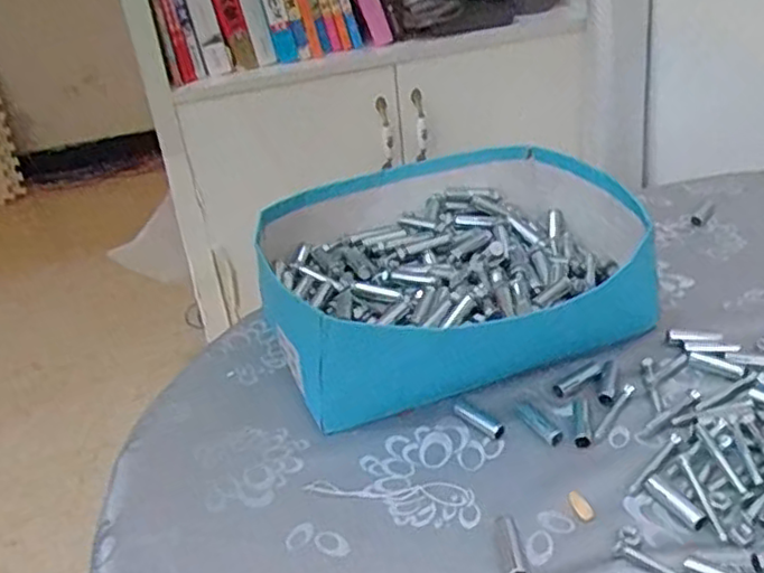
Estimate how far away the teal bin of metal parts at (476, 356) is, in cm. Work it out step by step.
Edge pixels: (270, 326), (644, 206)
Actual size ≈ 32.3 cm
Apparent size = √((644 − 270)² + (326 − 206)²) = 393 px
Focal length ≈ 750 px
Distance = focal length × actual size ÷ apparent size = 750 × 32.3 ÷ 393 = 61.6 cm
